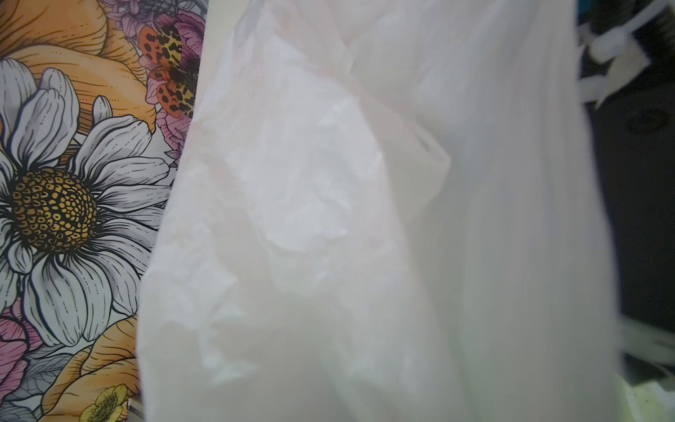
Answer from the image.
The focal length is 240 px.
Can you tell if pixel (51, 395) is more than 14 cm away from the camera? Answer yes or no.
Yes
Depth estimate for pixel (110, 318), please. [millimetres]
Close to 362 mm.
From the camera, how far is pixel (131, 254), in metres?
Looks like 0.39 m.
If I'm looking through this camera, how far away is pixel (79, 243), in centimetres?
33 cm from the camera.
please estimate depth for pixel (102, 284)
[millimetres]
I'd say 352 mm.
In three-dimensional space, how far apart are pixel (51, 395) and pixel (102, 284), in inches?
Approximately 5 in.
